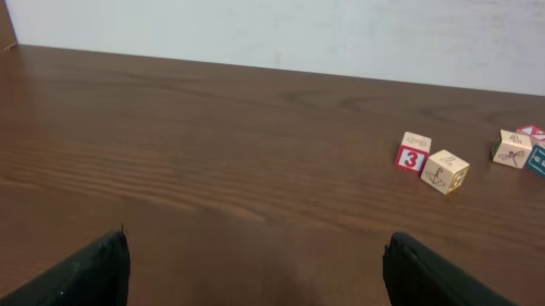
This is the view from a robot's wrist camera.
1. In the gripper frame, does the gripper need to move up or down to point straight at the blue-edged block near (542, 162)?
down
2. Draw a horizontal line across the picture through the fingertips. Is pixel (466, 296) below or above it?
below
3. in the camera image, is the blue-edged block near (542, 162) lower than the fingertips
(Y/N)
N
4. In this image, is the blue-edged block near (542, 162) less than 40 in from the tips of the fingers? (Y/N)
Y
